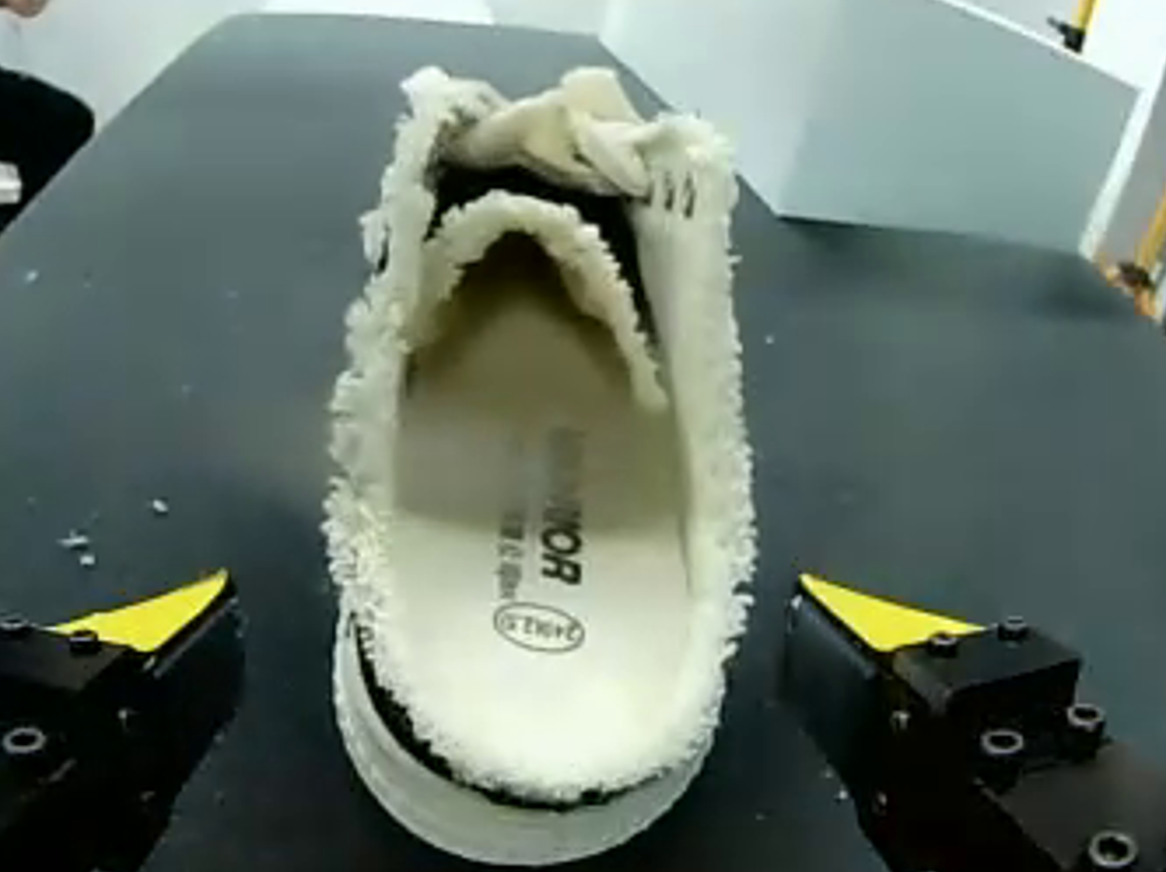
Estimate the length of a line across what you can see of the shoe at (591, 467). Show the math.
Actual size ≈ 7.4 cm
Edge pixels: (334, 467), (747, 467)
Size in pixels = 747 - 334 = 413 px
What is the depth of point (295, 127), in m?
0.39
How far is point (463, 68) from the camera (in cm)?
53.3
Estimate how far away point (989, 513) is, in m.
0.21
